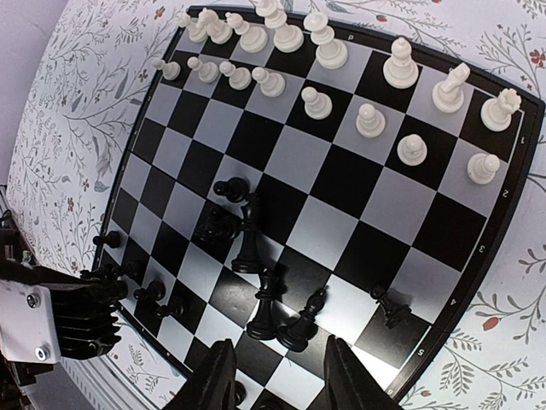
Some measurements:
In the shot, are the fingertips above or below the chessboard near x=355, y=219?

below

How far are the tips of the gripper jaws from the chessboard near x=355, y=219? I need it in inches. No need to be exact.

3 inches

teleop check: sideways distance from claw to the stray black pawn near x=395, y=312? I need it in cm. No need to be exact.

6 centimeters to the right

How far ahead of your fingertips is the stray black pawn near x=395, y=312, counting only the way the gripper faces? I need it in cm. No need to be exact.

3 centimeters

